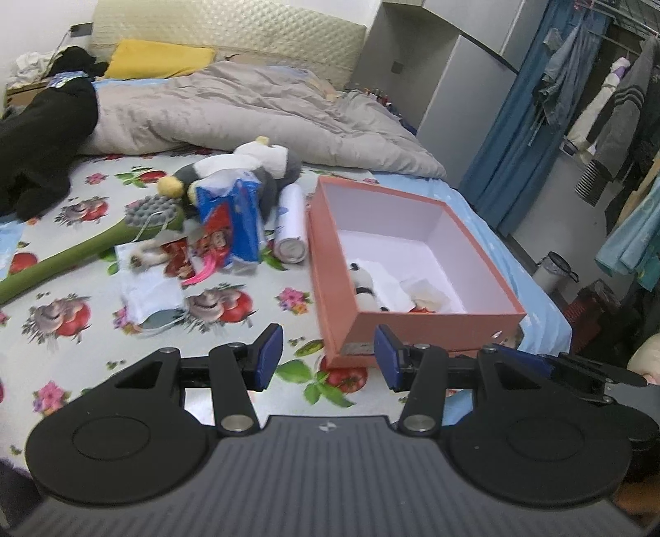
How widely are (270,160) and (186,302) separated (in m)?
0.34

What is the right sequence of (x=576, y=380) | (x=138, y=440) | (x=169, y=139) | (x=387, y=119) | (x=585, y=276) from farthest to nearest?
(x=585, y=276) → (x=387, y=119) → (x=169, y=139) → (x=576, y=380) → (x=138, y=440)

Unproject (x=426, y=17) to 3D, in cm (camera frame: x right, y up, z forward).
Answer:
(64.2, 159.0, 149.2)

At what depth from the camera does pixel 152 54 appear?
1.25m

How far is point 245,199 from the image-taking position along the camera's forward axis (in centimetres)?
45.4

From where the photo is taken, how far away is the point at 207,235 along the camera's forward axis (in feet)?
1.54

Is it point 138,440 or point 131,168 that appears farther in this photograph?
point 131,168

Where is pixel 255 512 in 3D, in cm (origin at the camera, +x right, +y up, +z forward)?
(-1.2, -4.0, 3.6)

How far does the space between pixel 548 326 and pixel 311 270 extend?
0.64 meters

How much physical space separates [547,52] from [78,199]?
8.109 ft

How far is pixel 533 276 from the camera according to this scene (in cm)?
195.2

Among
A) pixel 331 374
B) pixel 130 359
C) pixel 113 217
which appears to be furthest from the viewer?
pixel 113 217

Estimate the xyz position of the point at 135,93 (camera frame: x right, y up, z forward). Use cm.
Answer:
(-75.6, 64.4, 89.5)

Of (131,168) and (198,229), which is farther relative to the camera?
(131,168)

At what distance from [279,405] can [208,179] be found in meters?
0.34

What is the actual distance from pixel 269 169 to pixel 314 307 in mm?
302

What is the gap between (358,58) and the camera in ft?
6.11

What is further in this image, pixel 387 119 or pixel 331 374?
pixel 387 119

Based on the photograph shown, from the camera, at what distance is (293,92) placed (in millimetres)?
1053

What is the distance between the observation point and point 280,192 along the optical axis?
2.132 feet

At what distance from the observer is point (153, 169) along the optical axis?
2.074 ft

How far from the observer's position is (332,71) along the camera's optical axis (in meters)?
1.87

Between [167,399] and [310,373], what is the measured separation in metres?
0.35
